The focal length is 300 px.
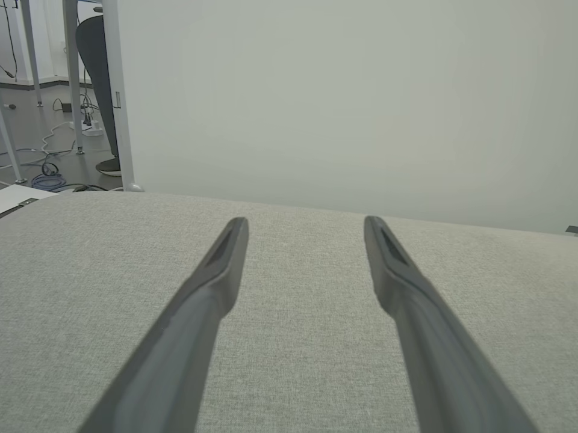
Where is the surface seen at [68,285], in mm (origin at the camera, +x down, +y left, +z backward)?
(65, 209, -277)

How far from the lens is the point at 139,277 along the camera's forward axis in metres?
0.29

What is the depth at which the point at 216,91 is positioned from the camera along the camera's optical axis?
23.68 inches

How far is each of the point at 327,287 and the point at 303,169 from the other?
423 mm

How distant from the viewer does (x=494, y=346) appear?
271 mm

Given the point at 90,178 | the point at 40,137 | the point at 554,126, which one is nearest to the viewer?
the point at 554,126

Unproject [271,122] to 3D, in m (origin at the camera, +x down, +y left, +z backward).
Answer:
(-0.205, 0.038, -0.633)

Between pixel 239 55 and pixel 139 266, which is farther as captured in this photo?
pixel 239 55

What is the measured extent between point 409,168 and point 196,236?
0.53m

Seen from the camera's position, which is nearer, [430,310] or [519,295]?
[430,310]

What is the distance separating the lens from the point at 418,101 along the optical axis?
0.60 metres

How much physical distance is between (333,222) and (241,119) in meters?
0.33

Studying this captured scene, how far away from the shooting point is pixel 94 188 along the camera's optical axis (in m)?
1.15

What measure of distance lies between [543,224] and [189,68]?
95.6 cm

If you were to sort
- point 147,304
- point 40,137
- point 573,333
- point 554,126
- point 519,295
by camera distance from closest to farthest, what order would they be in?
point 147,304, point 573,333, point 519,295, point 554,126, point 40,137

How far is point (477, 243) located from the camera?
450 mm

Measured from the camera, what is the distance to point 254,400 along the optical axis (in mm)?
210

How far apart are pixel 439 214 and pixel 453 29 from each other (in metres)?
0.42

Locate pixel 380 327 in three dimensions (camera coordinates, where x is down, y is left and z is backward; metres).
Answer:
(0.104, -0.086, -0.274)

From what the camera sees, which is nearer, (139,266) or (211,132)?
(139,266)

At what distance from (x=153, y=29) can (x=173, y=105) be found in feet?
0.47

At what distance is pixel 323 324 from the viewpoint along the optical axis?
0.27 meters

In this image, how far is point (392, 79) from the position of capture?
0.58 metres
